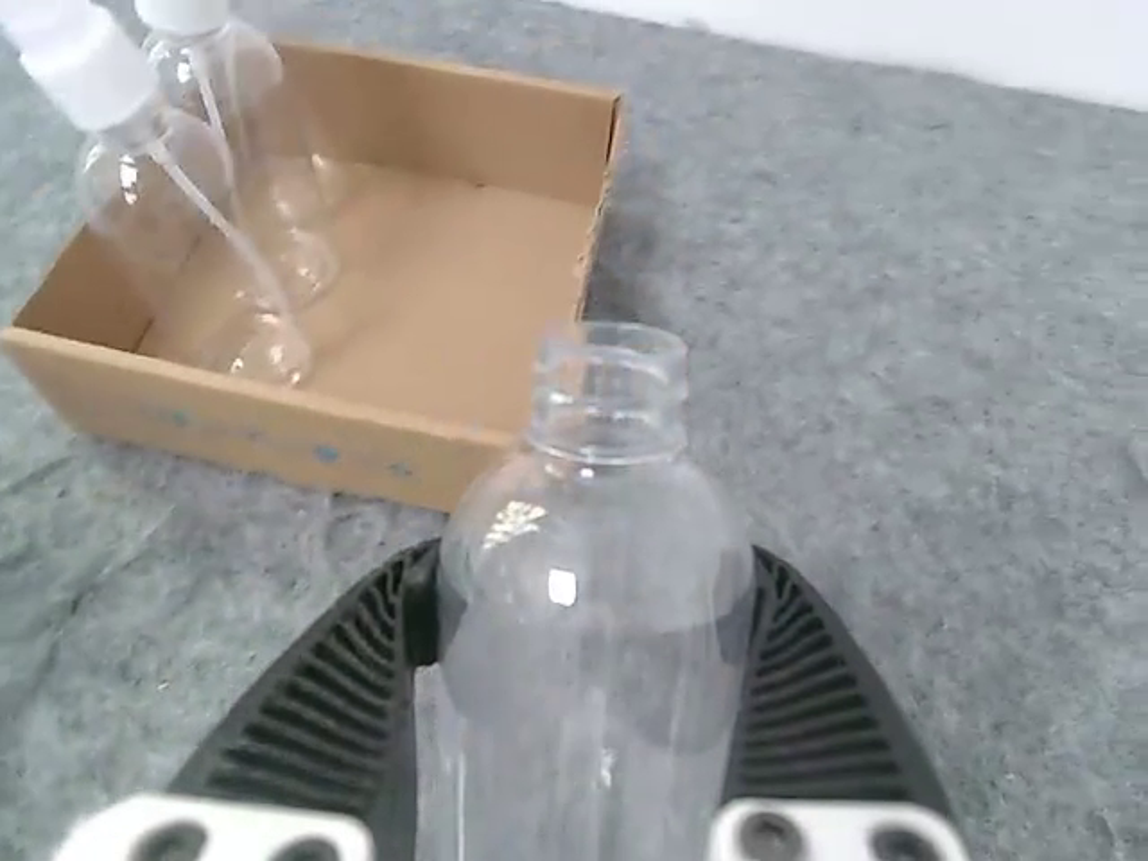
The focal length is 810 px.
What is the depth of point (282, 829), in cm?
7.5
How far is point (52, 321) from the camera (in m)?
0.243
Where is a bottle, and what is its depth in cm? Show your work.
Position in the image: (596, 574)
Endpoints: (440, 585), (750, 606)
Size in pixels = √((750 − 440)² + (606 − 585)²) = 311 px
Physical size ≈ 4.5 cm
Distance from the camera = focal length × physical size / size in pixels = 810 × 4.5 / 311 = 11.7 cm
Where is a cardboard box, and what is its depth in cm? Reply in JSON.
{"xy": [463, 234], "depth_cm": 32.3}
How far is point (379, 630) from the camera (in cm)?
10.9
